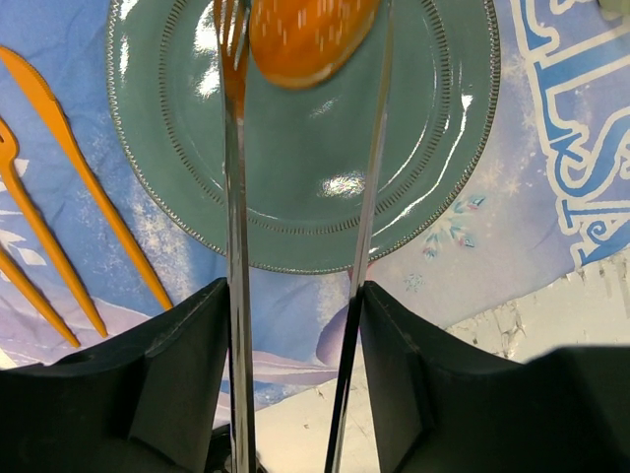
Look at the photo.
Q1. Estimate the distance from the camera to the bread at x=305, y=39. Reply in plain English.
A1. 18 cm from the camera.

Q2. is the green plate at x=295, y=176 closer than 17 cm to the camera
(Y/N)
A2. N.

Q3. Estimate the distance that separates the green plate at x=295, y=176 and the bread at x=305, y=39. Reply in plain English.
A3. About 9 cm, straight-line.

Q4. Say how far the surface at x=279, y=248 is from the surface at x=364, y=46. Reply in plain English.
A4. About 13 cm.

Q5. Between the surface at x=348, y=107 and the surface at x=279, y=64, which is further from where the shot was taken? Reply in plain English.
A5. The surface at x=348, y=107 is more distant.

